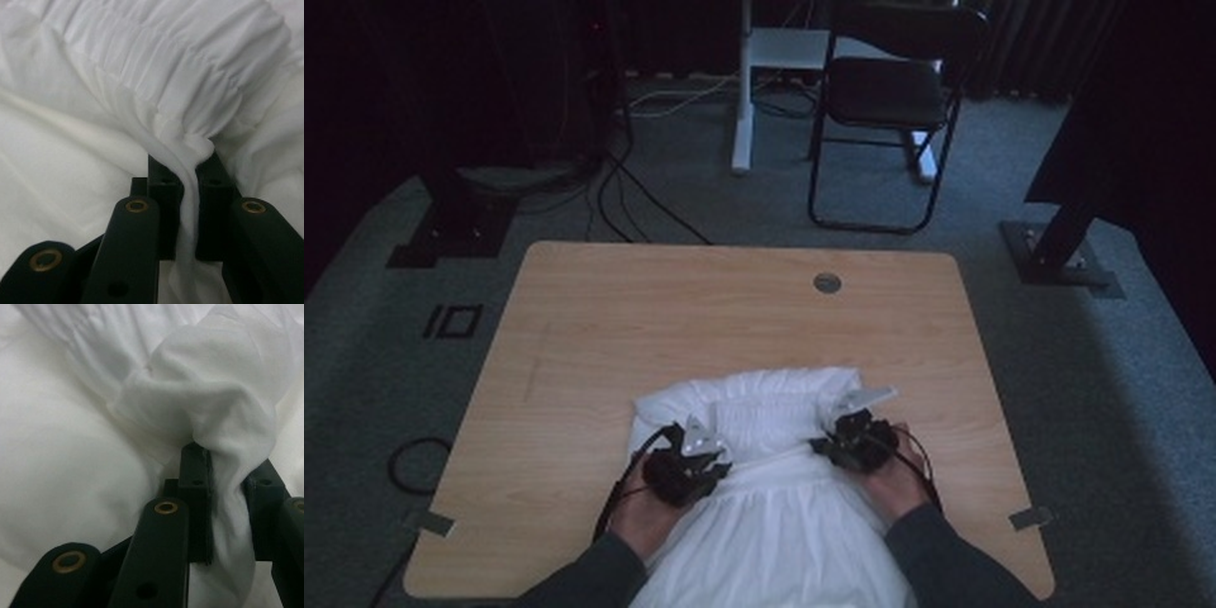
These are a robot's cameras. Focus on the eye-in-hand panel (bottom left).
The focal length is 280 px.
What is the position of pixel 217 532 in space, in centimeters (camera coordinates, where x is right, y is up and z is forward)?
(1.9, -2.2, 7.8)

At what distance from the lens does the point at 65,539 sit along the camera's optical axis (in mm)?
106

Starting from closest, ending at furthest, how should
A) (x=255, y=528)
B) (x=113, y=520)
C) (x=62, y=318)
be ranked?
(x=255, y=528), (x=113, y=520), (x=62, y=318)

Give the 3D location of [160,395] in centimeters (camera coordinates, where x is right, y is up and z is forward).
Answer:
(0.3, 2.1, 9.6)

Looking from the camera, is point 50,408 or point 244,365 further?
point 50,408

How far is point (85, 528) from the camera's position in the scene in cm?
10.6

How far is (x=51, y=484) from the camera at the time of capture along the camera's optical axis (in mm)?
113

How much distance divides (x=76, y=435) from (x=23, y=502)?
0.034 meters

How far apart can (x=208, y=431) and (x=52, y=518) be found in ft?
0.216

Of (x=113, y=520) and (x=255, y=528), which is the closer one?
(x=255, y=528)

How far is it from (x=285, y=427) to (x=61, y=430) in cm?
10.7

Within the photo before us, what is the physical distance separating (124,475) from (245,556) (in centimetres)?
5.8

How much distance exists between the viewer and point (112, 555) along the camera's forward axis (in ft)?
0.215

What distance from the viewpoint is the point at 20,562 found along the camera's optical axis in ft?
0.345

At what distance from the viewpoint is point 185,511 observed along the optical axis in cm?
6.9

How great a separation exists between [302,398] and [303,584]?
0.381 ft

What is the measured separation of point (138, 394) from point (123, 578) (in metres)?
0.067

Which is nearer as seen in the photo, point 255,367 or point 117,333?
point 255,367

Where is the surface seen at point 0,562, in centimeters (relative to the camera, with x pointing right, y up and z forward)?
(-5.3, -3.8, 10.7)

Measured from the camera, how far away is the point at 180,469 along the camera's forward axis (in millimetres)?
85

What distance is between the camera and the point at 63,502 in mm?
109

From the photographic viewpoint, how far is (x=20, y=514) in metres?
0.109

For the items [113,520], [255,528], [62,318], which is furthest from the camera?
[62,318]
